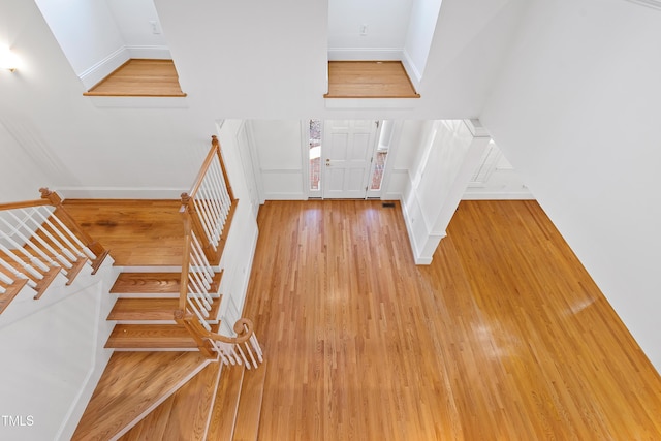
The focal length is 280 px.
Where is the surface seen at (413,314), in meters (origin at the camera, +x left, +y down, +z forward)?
(-1.16, 1.31, 3.94)

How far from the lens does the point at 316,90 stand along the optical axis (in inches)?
111

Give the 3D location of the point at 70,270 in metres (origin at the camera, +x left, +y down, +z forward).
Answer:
(2.33, 0.44, 2.53)

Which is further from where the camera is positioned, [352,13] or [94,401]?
[352,13]

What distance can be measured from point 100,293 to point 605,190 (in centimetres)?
414

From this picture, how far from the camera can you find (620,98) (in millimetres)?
1551

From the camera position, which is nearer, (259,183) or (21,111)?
(21,111)

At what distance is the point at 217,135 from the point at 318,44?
4.57 feet

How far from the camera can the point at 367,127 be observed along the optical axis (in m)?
4.61

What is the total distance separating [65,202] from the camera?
3.60 meters

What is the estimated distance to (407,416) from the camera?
3096mm

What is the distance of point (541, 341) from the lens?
3.71 m

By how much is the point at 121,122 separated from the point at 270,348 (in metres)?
3.07

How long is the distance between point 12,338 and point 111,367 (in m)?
0.99

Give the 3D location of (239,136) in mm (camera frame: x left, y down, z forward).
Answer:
(1261, -1155, 3889)

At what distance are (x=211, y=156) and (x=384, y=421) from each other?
3.35 m

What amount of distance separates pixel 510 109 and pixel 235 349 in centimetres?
356

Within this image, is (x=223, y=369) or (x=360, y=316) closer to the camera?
(x=223, y=369)

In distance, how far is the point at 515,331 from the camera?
12.5 ft

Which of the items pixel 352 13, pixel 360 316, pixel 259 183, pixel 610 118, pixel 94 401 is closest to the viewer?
pixel 610 118

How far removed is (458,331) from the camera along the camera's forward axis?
378cm

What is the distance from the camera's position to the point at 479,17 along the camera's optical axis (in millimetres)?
2352

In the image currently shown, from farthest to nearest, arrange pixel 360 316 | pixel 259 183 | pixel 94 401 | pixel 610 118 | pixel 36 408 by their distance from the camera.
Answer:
1. pixel 259 183
2. pixel 360 316
3. pixel 94 401
4. pixel 36 408
5. pixel 610 118
